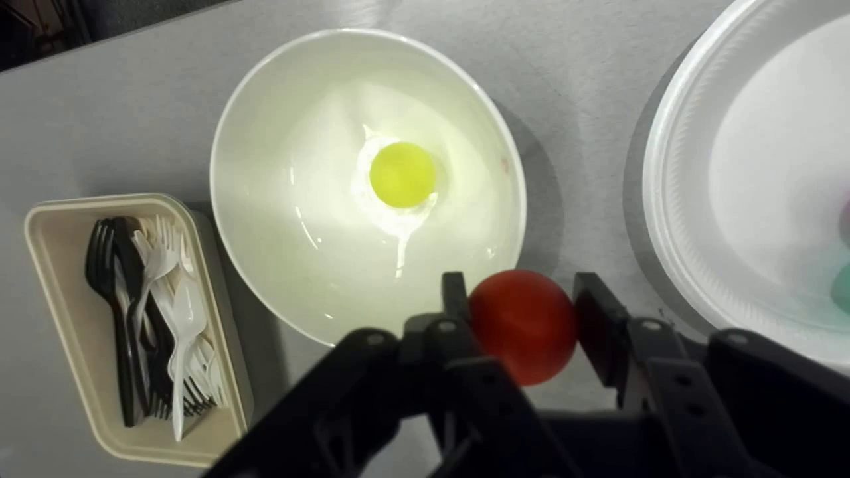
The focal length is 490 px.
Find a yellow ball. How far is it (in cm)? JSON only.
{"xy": [402, 175], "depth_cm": 28.7}
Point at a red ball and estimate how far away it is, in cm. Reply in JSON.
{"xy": [525, 332], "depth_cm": 15.2}
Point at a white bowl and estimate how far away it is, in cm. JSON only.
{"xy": [298, 166], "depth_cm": 32.2}
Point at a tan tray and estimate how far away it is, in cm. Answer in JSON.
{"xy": [85, 358], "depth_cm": 40.4}
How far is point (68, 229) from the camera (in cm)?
39.6
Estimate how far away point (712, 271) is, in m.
0.28
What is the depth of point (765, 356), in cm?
11.1
